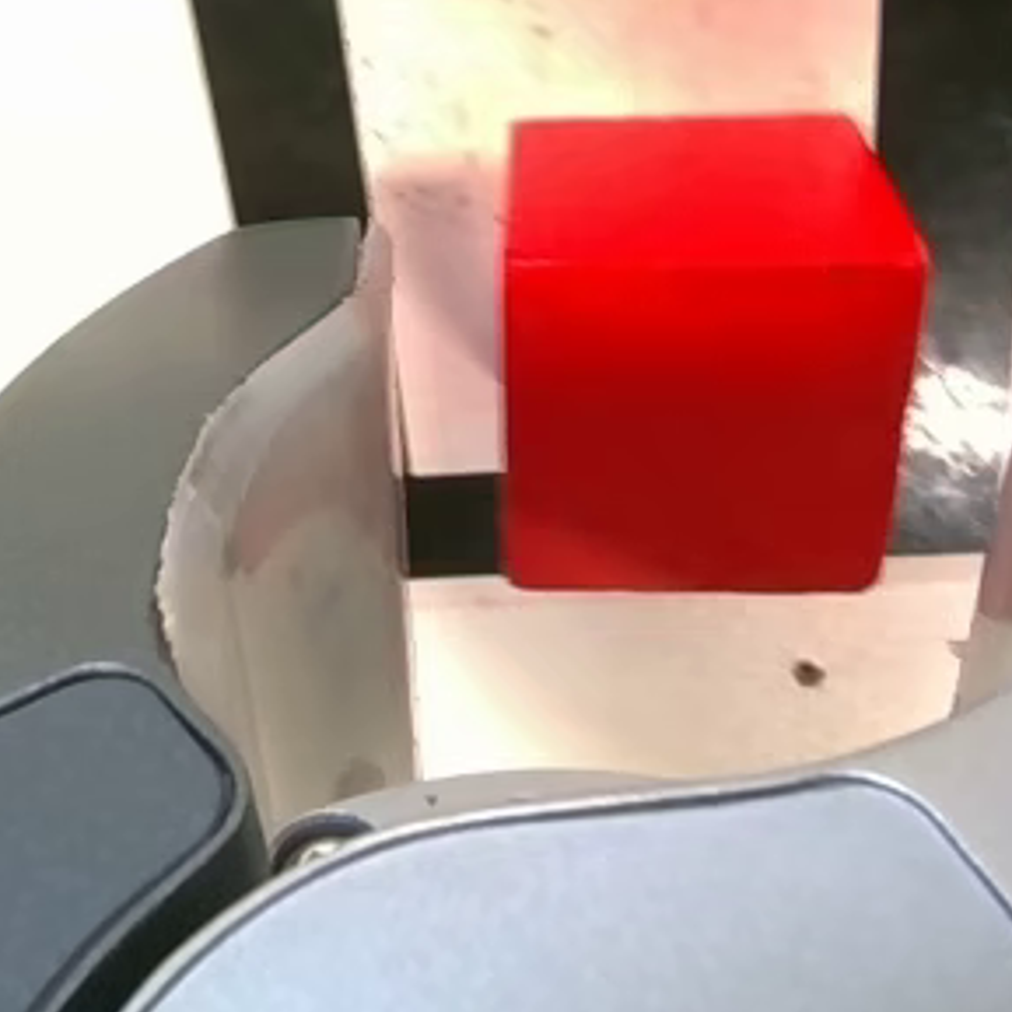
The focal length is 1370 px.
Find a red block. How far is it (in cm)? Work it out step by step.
Position in the image: (712, 274)
Edges: (505, 353), (915, 353)
Span in pixels = 915 - 505 = 410 px
True span ≈ 3.7 cm
Distance from the camera = focal length · true span / span in pixels = 1370 · 3.7 / 410 = 12.4 cm
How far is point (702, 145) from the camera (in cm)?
14.7
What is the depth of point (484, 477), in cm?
18.5
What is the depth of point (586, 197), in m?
0.14
